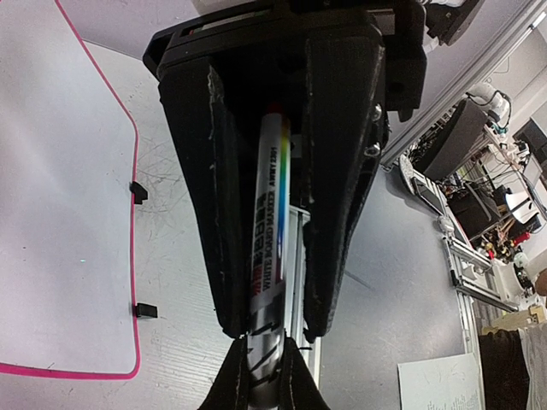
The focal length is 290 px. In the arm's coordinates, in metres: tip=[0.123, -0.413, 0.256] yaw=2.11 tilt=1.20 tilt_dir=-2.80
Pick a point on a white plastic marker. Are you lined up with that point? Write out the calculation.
White plastic marker: at (269, 231)
Spot straight below the gripper: (267, 346)
Gap right in the image ≈ -0.014 m
Gap up in the image ≈ 0.027 m
Image right, in the arm's axes = (cos(yaw), sin(yaw)) = (cos(2.11), sin(2.11)) = (-0.513, 0.858)
Image up, in the arm's axes = (-sin(yaw), cos(yaw)) = (-0.858, -0.513)
Move = gap right × image right + gap up × image up = -0.014 × (-0.513, 0.858) + 0.027 × (-0.858, -0.513) = (-0.016, -0.026) m
Target = tip + move = (0.123, -0.413) + (-0.016, -0.026) = (0.107, -0.439) m
Length of the move = √((-0.016)² + (-0.026)²) = 0.031 m
Lined up (within 0.02 m)? 0.031 ≥ 0.02, so no
